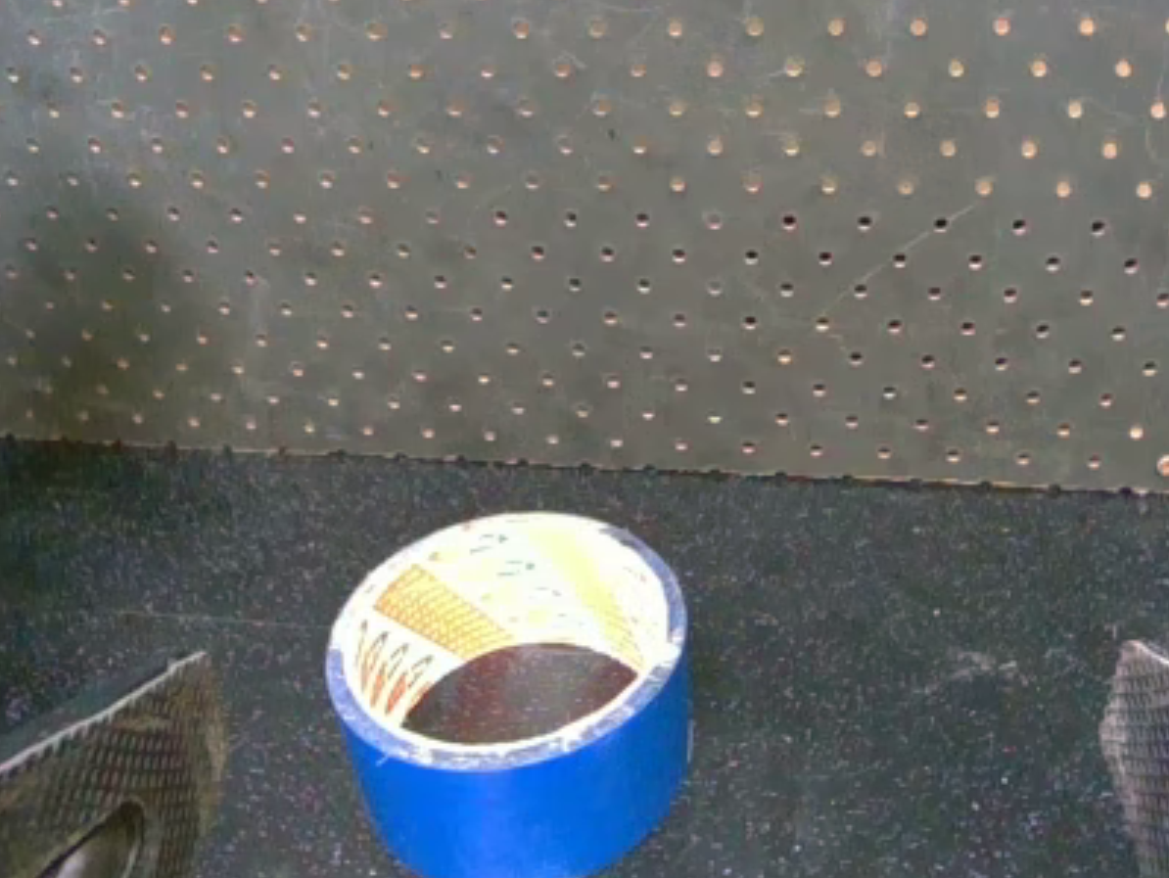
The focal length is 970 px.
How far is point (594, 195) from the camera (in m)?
0.340
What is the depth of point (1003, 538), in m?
0.343
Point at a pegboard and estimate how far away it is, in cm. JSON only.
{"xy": [1005, 157], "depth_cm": 31.4}
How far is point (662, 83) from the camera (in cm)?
32.0
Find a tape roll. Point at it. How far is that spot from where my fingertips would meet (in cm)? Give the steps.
Where the fingertips would meet: at (667, 663), depth ≈ 9.9 cm
Tape roll: at (509, 635), depth ≈ 30.2 cm
Ahead = object depth - fingertip depth = 30.2 - 9.9 = 20.3 cm
Right of the fingertips ≈ -4.9 cm
Down from the fingertips ≈ 5.4 cm
Total distance = √(ahead² + right² + down²) = √(20.3² + (-4.9)² + 5.4²) = 21.6 cm
